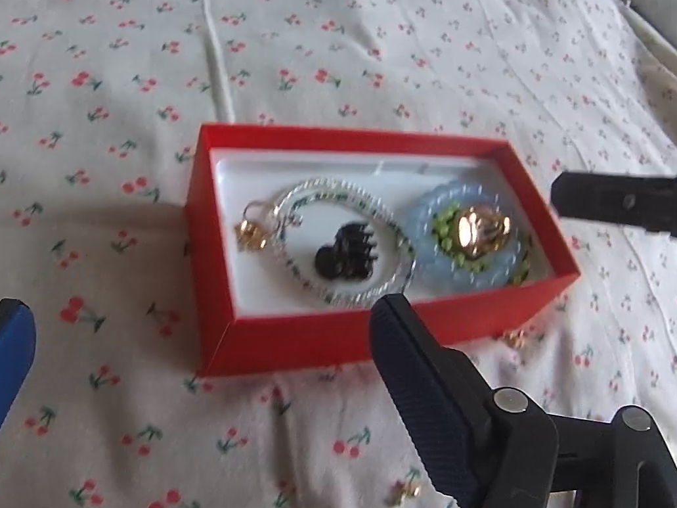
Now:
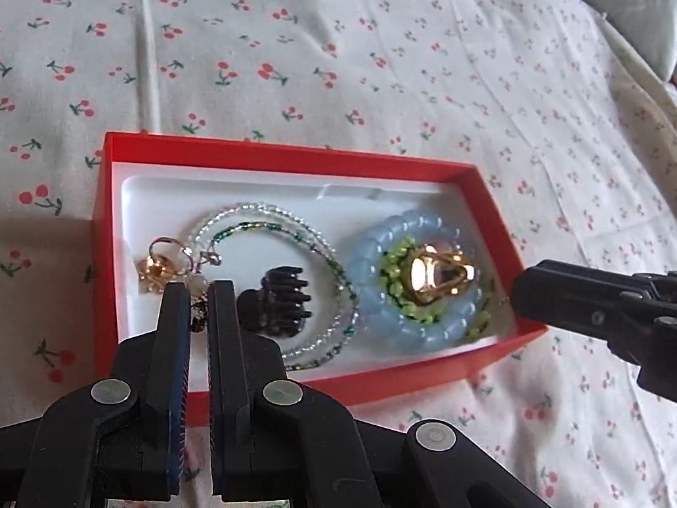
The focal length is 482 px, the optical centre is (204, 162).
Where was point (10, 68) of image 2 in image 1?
[100, 82]
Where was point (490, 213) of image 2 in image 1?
[523, 180]
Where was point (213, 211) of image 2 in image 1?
[291, 186]
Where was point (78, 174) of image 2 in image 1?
[170, 168]
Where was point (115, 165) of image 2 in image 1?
[210, 149]
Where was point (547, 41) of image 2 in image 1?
[574, 33]
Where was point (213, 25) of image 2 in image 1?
[271, 38]
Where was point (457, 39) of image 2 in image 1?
[488, 37]
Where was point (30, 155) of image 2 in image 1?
[127, 154]
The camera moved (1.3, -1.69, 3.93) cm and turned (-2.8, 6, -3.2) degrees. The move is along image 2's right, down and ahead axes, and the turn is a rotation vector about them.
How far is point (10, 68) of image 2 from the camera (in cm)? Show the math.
In image 1: (100, 82)
Lens distortion: too large to triangulate
Depth ≈ 24.0 cm
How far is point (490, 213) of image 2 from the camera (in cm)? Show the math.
In image 1: (523, 180)
Lens distortion: too large to triangulate
Depth ≈ 20.1 cm
